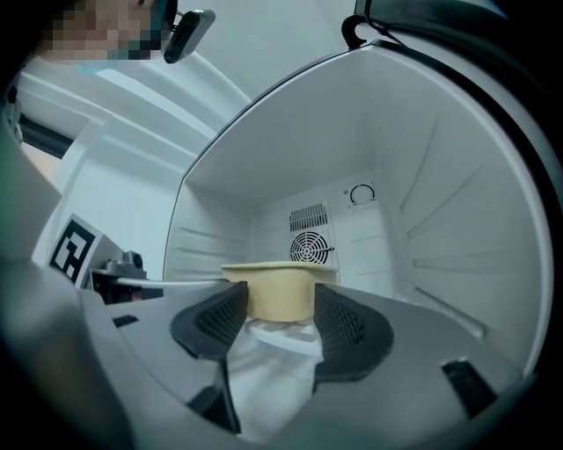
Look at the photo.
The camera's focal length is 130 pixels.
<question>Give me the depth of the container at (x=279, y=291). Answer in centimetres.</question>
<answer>Roughly 9.0 centimetres.</answer>
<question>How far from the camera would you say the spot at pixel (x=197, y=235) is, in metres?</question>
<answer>0.252 metres.</answer>
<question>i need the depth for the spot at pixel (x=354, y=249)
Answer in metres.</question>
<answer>Close to 0.216 metres.</answer>
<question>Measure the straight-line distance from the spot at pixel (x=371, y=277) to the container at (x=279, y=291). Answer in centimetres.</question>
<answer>The distance is about 18.6 centimetres.</answer>
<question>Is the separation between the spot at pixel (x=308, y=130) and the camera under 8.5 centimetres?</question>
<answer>No</answer>
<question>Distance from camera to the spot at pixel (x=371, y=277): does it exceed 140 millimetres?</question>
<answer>Yes</answer>
